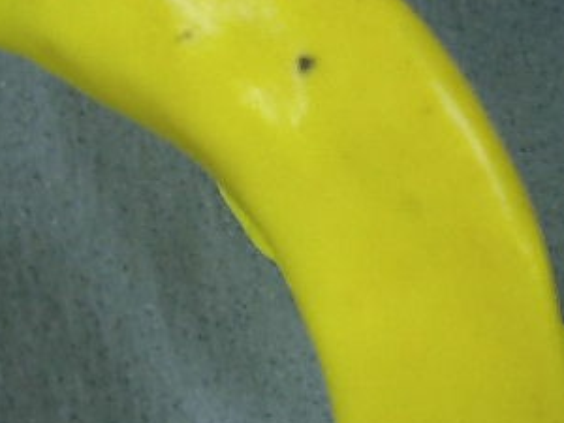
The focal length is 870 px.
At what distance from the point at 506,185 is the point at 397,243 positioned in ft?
0.054

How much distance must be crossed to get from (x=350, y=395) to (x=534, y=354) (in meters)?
0.025

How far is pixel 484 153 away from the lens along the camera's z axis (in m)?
0.114

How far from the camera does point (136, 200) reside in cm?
19.8

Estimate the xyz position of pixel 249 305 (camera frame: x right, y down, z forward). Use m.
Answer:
(-0.007, 0.022, 0.203)

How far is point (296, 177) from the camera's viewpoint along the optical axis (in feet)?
0.388

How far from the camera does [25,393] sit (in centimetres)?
19.0

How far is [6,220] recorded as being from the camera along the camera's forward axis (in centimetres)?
18.9

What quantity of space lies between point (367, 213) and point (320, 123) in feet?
0.044

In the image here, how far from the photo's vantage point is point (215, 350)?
200mm

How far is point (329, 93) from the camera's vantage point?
0.117 m

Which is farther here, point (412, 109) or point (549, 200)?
point (549, 200)

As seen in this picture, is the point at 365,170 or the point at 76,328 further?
the point at 76,328

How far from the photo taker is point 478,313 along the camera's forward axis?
11.1 centimetres

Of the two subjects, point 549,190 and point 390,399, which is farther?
point 549,190

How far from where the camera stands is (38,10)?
0.137 metres

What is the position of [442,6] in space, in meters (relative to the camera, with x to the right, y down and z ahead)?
(0.038, -0.048, 0.205)

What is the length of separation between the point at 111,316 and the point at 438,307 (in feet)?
0.332

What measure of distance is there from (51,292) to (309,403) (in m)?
0.062

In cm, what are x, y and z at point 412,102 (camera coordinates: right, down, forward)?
(1.7, -1.5, 11.6)
